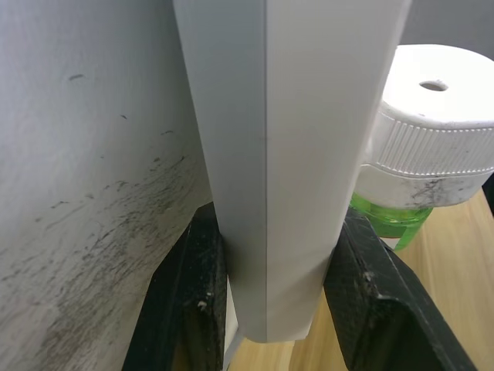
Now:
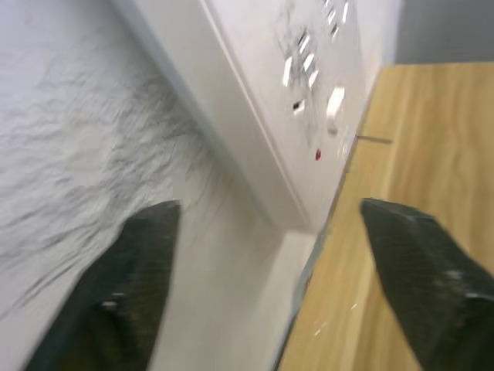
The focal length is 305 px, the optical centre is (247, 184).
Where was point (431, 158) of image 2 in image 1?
hidden
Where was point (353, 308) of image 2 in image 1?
out of view
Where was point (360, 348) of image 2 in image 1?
out of view
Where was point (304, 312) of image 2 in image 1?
out of view
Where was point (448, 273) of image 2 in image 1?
on the gripper
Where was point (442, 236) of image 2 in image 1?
on the gripper
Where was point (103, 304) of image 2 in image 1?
on the gripper
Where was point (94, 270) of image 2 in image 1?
on the gripper
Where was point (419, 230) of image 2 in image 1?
on the gripper
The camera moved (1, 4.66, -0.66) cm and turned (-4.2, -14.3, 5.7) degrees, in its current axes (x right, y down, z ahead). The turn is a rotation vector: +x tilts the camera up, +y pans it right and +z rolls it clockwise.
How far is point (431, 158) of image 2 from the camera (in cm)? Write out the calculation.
Match in image 1: hidden, so can't triangulate
Depth by eye ≈ 37.4 cm
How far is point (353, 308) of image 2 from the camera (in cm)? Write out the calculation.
Match in image 1: out of view, so can't triangulate
Depth by eye ≈ 27.2 cm
